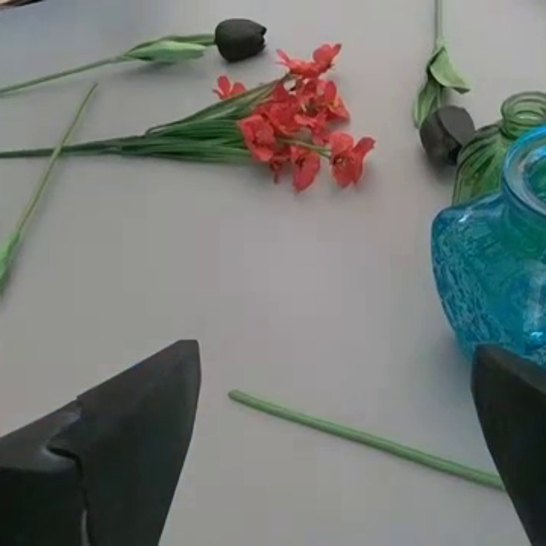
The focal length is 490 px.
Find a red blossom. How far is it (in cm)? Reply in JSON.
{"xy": [348, 153], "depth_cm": 32.7}
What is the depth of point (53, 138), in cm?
43.7
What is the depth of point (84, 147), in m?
0.418
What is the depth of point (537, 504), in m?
0.083
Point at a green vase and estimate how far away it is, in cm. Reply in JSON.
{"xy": [530, 108], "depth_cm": 24.0}
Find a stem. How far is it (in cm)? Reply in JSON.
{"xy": [416, 455], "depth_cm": 23.7}
